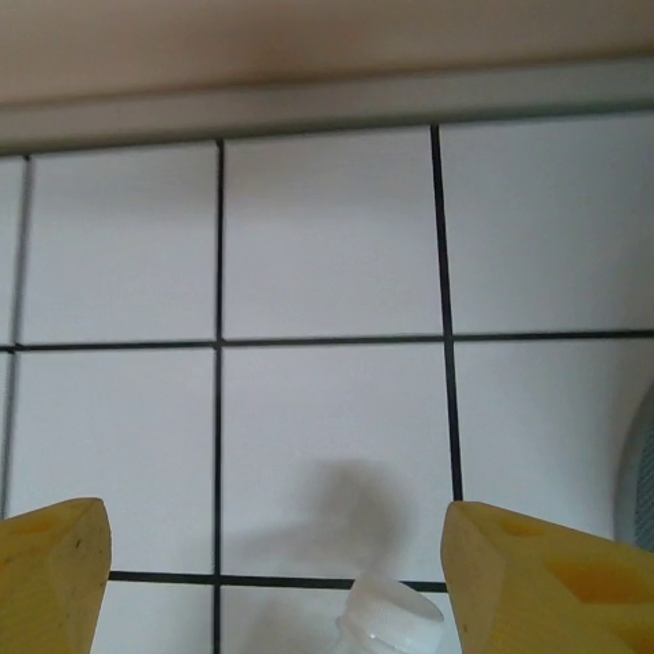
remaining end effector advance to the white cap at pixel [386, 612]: 4.6 centimeters
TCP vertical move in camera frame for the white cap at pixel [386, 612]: Down
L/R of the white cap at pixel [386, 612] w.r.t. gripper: Right
